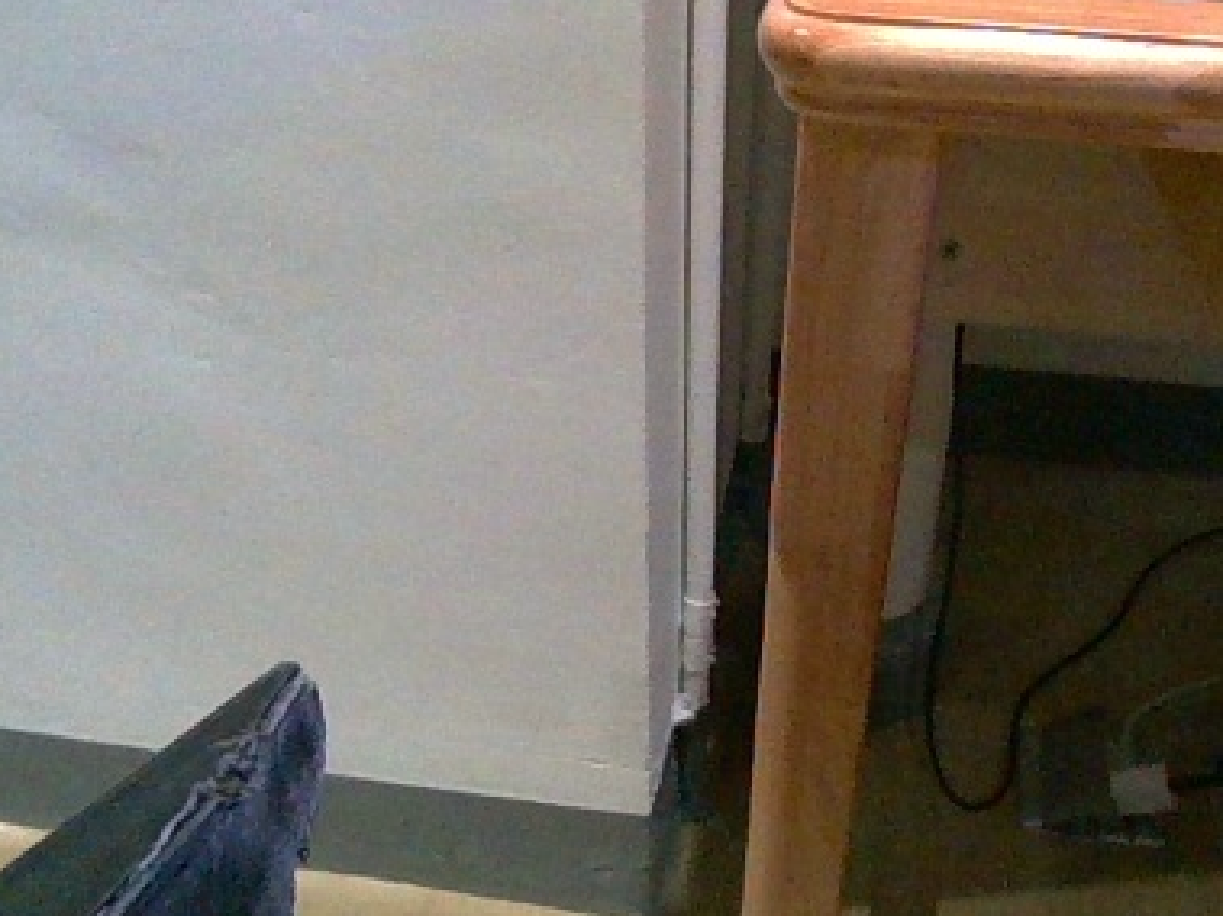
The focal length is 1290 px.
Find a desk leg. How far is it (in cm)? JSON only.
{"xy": [863, 179], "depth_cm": 34.4}
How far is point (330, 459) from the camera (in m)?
0.792
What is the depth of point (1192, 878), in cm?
106.7
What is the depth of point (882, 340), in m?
0.369
